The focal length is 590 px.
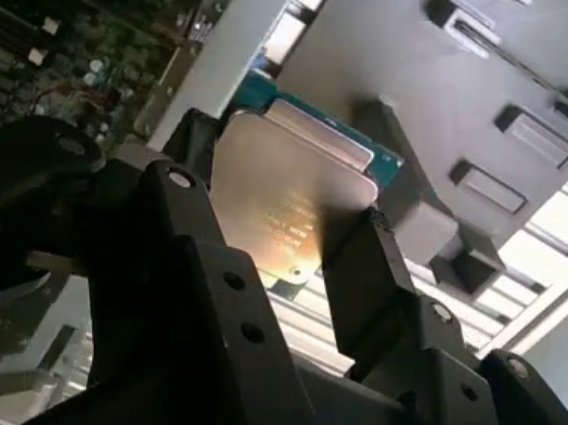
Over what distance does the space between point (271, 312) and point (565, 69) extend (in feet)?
1.199

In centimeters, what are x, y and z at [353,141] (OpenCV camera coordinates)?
(1.6, -1.7, 13.9)

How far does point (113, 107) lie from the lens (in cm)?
35.9

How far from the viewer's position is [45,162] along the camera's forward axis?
9.6 cm

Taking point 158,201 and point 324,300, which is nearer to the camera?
point 158,201

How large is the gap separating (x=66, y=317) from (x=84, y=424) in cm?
22.6

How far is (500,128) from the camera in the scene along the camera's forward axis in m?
0.397

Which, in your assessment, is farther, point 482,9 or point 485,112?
point 485,112

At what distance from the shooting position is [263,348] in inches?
3.03

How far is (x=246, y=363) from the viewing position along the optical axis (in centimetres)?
7.2

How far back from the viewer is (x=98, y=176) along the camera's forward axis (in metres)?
0.108

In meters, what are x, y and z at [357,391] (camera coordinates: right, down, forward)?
(0.011, 0.027, 0.089)

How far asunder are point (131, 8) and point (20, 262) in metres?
0.222

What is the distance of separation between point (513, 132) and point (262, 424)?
37.5cm

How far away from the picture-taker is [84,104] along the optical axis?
1.176ft

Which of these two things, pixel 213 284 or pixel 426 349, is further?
pixel 426 349

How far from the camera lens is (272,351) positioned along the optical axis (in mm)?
77

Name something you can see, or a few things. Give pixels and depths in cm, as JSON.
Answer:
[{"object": "cpu", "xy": [292, 201], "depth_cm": 14.5}]
